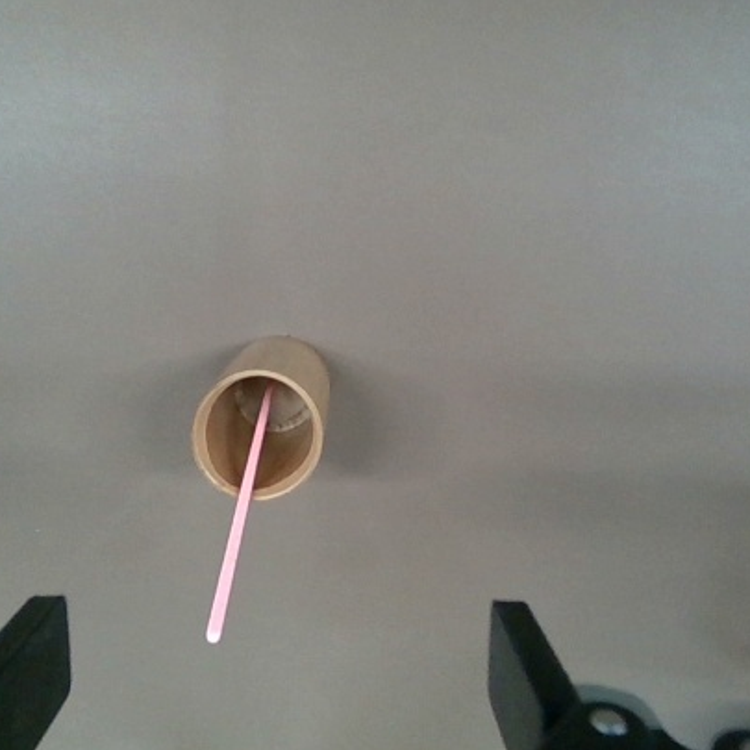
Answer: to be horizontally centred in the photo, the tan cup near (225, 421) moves right.
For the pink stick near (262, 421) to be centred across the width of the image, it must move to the right.
